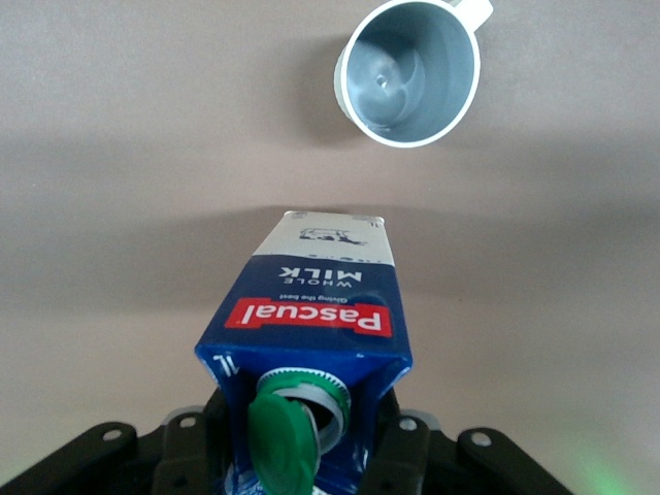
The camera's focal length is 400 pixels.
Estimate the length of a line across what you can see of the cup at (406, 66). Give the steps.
Real size ≈ 8.2 cm
Edge pixels: (341, 53), (478, 81)
Apparent size = √((478 - 341)² + (81 - 53)²) = 140 px
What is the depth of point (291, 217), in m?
0.287
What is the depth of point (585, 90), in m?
0.336
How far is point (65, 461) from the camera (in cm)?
9.6
